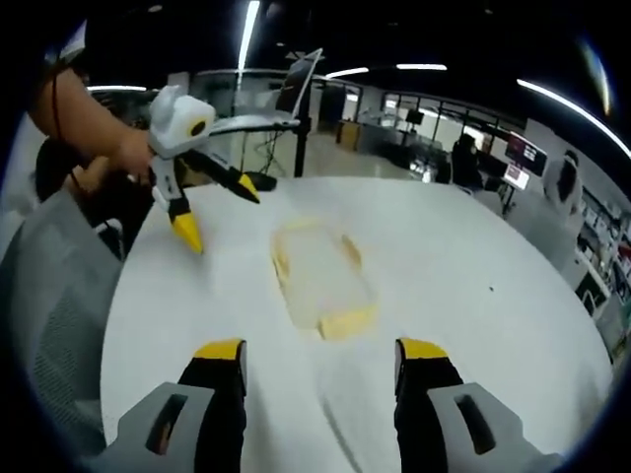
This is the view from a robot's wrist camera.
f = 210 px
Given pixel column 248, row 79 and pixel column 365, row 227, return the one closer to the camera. Pixel column 365, row 227.
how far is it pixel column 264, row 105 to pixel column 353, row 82 2.5 metres.
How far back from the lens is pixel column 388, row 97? 4.5 metres.
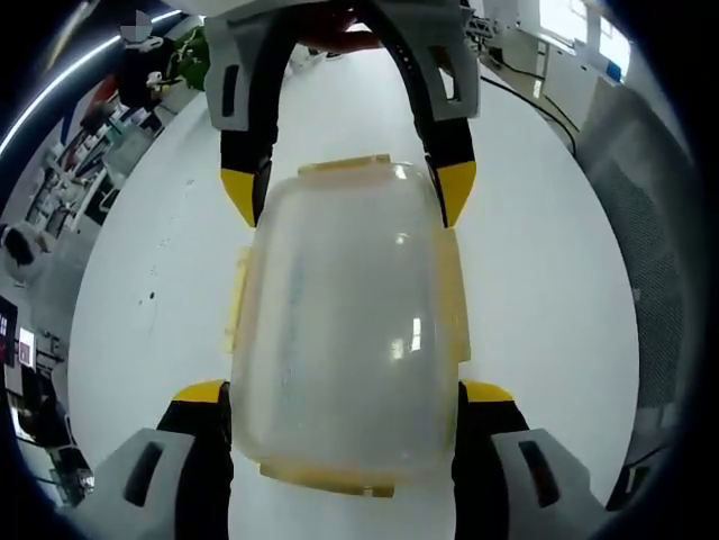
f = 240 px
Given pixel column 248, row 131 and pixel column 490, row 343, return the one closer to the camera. Pixel column 248, row 131.
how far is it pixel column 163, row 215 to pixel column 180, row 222 0.1 metres.
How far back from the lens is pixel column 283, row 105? 0.4 metres.
